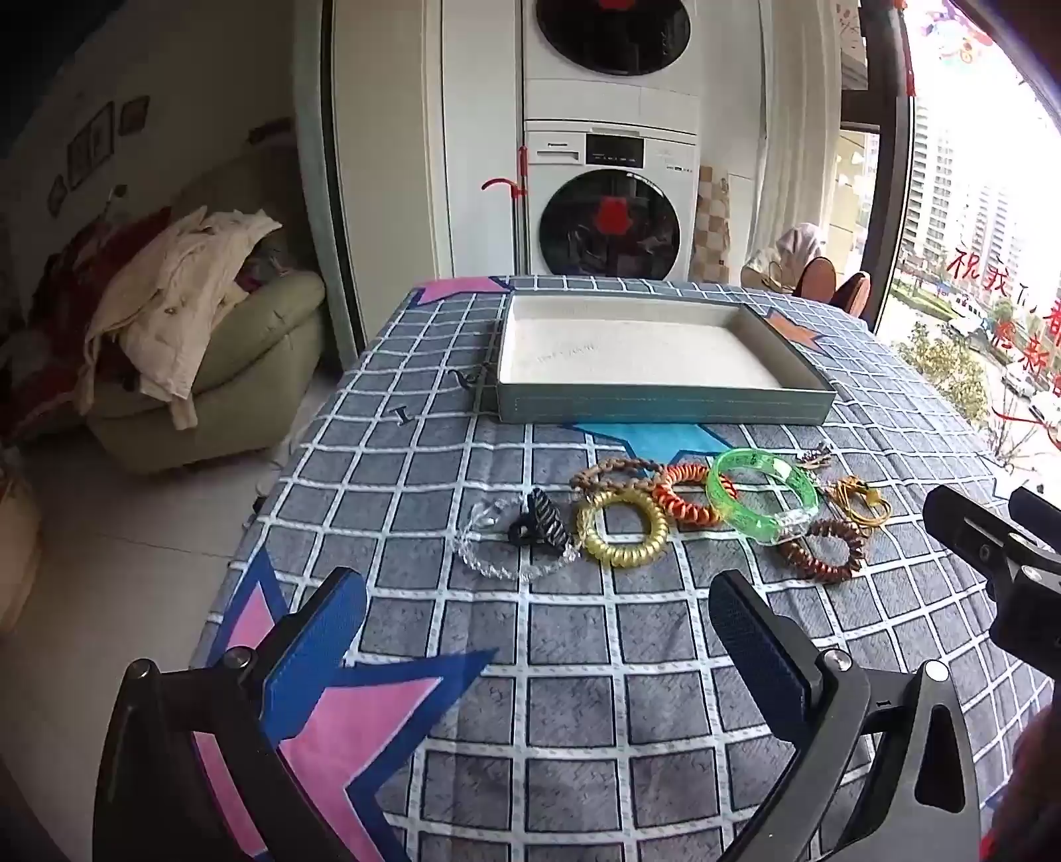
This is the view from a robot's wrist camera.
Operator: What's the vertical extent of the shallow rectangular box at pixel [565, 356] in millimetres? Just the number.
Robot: 35
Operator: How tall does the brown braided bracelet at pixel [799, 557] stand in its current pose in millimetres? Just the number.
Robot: 24
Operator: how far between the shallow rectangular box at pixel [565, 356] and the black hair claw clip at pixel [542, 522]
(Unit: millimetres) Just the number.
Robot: 213
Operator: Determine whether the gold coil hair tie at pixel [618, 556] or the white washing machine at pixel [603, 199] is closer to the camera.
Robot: gold coil hair tie
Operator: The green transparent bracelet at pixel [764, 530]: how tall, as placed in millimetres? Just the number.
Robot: 27
